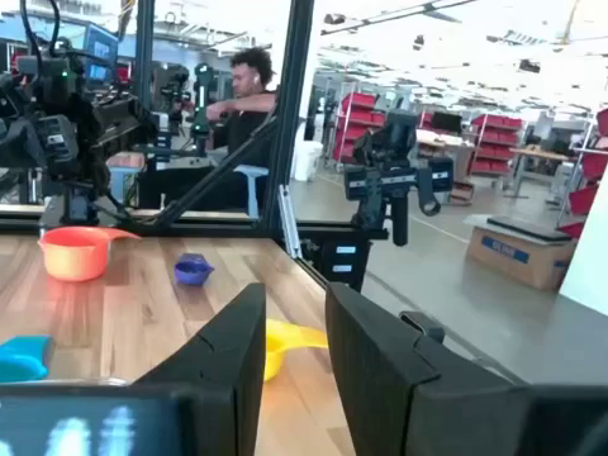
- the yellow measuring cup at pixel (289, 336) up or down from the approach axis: down
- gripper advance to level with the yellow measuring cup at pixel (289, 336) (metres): 0.26
